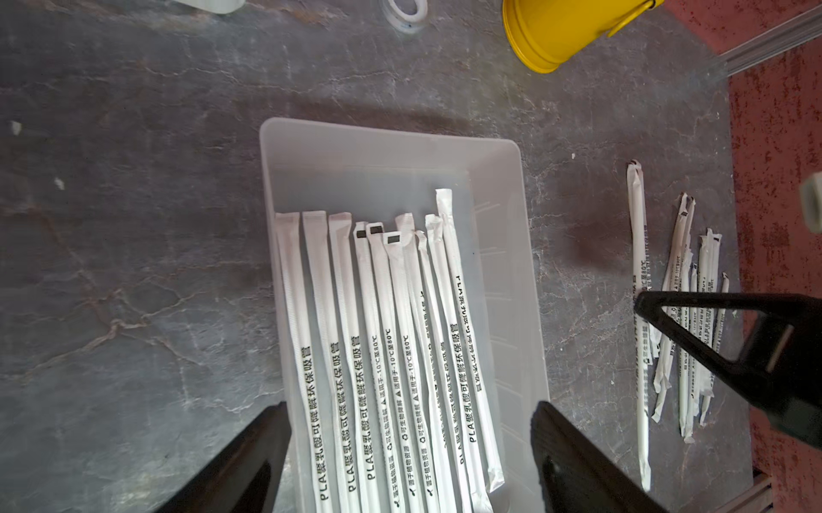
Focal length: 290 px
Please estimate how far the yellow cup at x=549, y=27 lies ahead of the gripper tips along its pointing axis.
Approximately 10.7 inches.

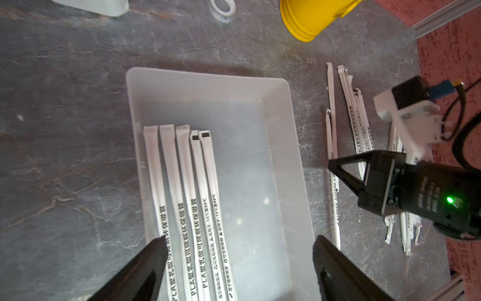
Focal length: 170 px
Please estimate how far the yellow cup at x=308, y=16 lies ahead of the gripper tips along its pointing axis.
Approximately 10.9 inches.

